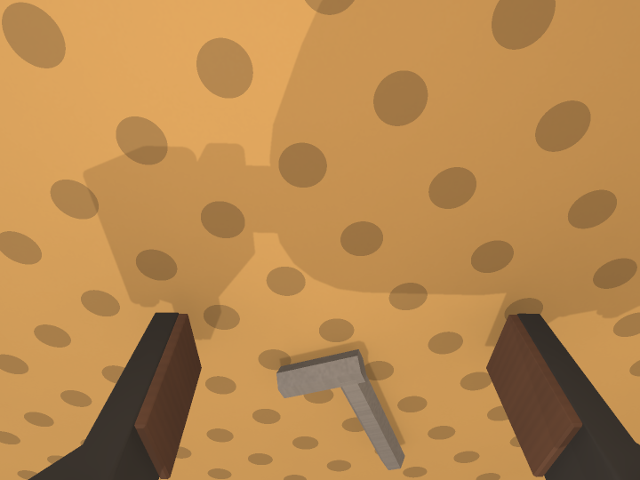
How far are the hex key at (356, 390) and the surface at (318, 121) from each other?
8.2 cm
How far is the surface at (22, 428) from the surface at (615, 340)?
21.3 cm
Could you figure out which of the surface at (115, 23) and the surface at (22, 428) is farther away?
The surface at (22, 428)
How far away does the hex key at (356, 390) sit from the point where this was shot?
11.6 cm
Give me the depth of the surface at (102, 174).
8.4 cm
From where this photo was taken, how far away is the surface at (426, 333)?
11.4 cm
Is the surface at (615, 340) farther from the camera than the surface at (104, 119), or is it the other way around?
The surface at (615, 340)
